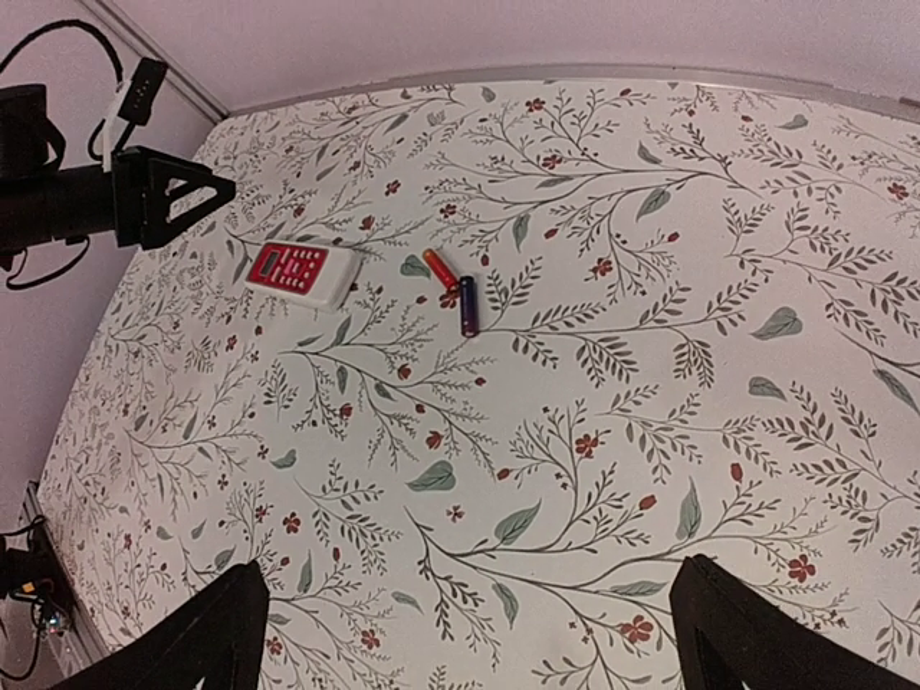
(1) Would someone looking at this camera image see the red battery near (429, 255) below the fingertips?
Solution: no
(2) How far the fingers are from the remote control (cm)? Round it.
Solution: 35
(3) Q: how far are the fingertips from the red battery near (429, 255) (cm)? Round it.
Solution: 29
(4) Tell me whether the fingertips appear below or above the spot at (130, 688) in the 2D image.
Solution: above
